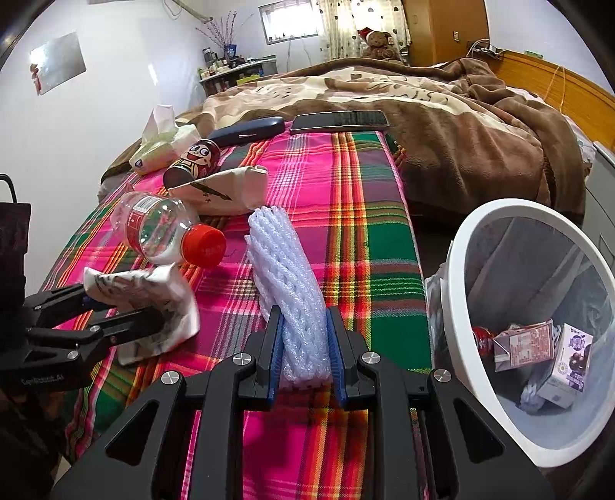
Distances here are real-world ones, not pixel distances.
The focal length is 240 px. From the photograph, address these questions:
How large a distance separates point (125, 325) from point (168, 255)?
6.1cm

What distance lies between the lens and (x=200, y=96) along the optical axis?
1.850 meters

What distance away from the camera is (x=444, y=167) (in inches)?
17.46

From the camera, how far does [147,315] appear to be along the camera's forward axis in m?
0.122

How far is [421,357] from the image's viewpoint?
108mm

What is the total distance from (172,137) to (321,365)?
17.61 inches

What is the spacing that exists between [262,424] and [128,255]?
232mm

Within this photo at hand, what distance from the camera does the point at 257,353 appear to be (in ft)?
0.272

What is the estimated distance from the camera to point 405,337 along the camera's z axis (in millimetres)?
117

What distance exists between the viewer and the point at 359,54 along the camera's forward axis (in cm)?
170.6

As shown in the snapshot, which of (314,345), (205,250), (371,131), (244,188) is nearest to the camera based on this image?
(314,345)

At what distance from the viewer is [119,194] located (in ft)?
1.233

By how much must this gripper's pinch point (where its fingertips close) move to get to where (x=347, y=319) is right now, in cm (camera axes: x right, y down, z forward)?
(2.6, 0.0, 0.3)

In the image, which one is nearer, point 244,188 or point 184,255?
point 184,255

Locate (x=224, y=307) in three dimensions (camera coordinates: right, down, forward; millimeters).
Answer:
(-52, 35, 153)

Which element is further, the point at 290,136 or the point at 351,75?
the point at 351,75

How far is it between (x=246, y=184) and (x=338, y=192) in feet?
0.276

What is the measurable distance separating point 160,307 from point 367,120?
0.367 metres

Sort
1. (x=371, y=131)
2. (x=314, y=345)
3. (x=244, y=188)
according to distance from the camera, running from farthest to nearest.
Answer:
(x=371, y=131) > (x=244, y=188) > (x=314, y=345)

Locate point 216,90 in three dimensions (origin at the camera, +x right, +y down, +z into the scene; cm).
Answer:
(-88.9, -172.4, 193.5)

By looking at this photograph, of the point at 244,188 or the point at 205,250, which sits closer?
the point at 205,250

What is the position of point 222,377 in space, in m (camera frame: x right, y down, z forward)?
(-0.026, 0.040, 0.067)

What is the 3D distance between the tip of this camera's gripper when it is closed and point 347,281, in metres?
0.040

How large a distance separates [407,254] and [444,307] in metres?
0.048

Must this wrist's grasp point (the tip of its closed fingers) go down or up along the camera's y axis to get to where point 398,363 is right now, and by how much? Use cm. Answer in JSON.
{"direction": "down", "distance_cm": 2.0}

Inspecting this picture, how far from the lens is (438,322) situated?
127 millimetres

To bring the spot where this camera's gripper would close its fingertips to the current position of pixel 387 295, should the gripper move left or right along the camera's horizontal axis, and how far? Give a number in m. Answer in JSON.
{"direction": "right", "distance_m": 0.052}
